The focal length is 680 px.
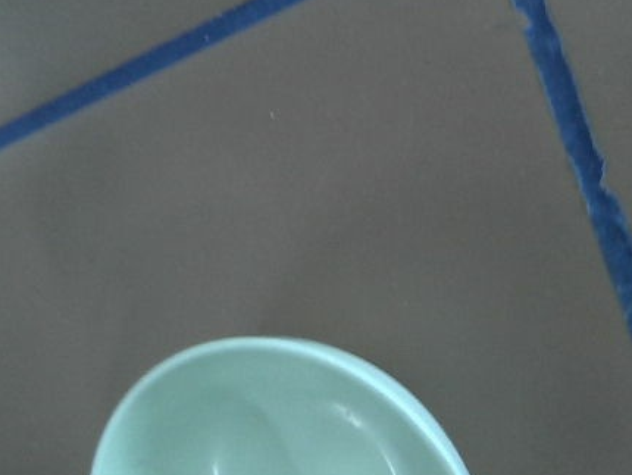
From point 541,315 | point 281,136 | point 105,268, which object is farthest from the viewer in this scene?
point 105,268

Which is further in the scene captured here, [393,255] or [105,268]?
[105,268]

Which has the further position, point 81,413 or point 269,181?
point 81,413

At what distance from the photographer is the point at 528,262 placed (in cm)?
23.2

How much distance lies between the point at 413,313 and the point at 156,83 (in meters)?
0.138

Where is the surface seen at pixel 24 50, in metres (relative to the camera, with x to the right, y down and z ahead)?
(-0.130, -0.083, 0.294)

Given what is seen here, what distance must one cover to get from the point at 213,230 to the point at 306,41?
0.082 meters

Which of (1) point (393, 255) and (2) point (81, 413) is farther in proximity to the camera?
(2) point (81, 413)

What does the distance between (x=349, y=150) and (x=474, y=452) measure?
0.115 m

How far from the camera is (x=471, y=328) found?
0.790ft

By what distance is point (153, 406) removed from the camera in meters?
0.231

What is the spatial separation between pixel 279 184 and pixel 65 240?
0.105m

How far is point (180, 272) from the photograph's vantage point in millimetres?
277

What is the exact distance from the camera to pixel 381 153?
0.805 feet

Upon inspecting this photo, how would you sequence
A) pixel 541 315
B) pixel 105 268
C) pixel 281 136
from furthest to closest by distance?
pixel 105 268
pixel 281 136
pixel 541 315

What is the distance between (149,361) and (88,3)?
0.504 feet

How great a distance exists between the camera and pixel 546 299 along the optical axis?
23.2 centimetres

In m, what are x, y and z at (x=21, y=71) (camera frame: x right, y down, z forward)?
(-0.132, -0.074, 0.295)

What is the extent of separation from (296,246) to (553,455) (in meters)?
0.113

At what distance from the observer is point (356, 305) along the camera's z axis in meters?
0.254

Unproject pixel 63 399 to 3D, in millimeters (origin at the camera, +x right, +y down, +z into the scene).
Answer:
(-113, 72, 303)

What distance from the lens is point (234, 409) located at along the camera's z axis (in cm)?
25.7

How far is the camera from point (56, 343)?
0.301 meters
